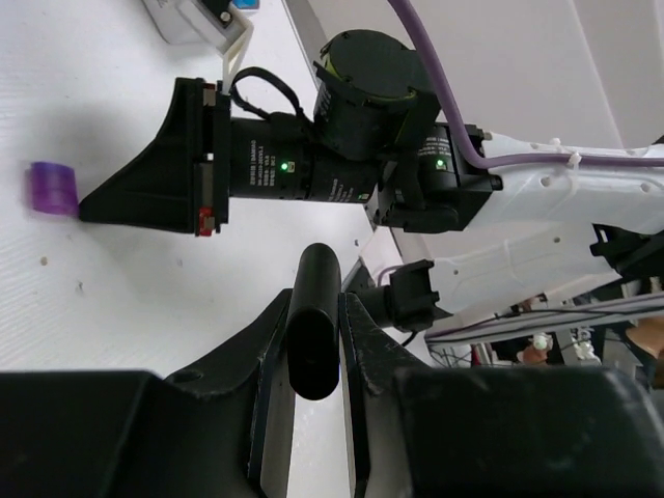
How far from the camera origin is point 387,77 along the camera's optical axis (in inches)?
8.73

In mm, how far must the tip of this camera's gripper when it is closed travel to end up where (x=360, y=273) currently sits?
531

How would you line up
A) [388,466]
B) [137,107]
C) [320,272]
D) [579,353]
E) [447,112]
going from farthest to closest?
[579,353], [137,107], [447,112], [320,272], [388,466]

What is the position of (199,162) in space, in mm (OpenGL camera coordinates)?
(-85, 58, -255)

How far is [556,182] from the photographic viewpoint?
0.998 feet

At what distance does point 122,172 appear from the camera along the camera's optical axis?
26.6cm

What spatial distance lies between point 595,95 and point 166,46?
0.734 metres

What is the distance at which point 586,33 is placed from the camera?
70.7cm

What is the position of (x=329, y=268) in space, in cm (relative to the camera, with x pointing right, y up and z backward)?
(-0.2, -0.5, -14.5)

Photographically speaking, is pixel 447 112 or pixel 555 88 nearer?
pixel 447 112

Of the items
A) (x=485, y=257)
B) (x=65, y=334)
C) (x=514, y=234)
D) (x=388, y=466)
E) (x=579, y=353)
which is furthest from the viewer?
(x=579, y=353)

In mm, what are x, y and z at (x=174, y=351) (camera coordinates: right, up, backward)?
(-128, -77, -324)

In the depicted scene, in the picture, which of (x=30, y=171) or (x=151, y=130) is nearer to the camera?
(x=30, y=171)

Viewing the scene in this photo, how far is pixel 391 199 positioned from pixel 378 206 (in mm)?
20

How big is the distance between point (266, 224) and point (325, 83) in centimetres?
27.2

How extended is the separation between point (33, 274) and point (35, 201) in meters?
0.046

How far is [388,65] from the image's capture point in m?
0.226

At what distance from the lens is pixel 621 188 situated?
1.017ft

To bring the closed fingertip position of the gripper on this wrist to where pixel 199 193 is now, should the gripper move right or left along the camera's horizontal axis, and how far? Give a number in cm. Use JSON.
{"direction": "left", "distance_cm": 8.1}

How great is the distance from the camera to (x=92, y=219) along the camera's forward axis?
0.275 meters

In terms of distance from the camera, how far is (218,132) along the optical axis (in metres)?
0.247

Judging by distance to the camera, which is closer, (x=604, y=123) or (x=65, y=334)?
(x=65, y=334)

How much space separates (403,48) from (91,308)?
261mm

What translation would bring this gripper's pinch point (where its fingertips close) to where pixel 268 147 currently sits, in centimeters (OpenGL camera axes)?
(-3.8, 8.7, -11.8)

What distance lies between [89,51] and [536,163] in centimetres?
36.1

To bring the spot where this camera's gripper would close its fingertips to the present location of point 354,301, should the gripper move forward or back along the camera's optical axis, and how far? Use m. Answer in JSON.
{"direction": "back", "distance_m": 0.020}

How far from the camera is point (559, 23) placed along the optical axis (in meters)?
0.700
